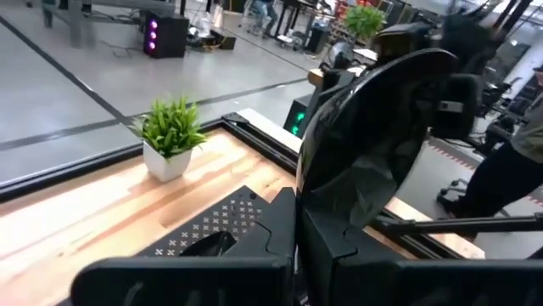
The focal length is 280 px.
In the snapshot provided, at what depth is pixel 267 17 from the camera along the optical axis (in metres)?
5.426

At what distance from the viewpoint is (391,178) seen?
5.67 inches

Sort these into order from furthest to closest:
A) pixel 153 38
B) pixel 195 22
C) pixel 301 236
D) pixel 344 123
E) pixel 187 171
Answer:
pixel 195 22 → pixel 153 38 → pixel 187 171 → pixel 344 123 → pixel 301 236

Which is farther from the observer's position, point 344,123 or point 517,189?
point 517,189

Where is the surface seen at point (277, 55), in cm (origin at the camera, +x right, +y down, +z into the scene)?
(8.7, -192.1, 529.6)

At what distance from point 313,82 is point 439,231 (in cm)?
140.9

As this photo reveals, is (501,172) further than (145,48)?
No

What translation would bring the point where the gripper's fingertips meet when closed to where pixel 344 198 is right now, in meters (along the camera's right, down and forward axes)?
(0.023, 0.001, 0.019)

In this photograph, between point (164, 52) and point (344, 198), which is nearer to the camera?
point (344, 198)

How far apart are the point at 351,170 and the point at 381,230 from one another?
54.4cm

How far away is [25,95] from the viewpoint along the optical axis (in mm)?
2030

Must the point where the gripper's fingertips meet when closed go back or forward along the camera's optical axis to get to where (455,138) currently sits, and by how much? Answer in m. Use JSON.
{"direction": "forward", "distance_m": 0.166}

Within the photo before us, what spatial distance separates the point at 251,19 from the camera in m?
5.424

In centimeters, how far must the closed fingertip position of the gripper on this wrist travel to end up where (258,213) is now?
25.8

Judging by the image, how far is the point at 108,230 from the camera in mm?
426

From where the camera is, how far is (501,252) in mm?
2228

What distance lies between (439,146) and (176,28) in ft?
12.273

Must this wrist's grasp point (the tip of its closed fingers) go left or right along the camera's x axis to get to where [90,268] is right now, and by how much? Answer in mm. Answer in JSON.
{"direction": "left", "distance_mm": 34}

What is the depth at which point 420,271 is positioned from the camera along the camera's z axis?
0.115ft

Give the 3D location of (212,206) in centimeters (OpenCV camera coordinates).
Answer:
(-7.6, 6.4, 34.4)

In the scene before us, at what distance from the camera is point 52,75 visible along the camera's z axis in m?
2.379

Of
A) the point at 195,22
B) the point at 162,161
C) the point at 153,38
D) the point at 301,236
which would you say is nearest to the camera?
the point at 301,236

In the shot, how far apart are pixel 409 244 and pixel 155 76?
122.00 inches

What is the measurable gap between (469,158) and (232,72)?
338.7 cm

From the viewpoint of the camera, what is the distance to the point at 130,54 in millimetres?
3270

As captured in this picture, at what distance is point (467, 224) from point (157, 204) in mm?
589

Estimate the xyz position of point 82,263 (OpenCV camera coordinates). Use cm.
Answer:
(-26.2, 14.8, 37.4)
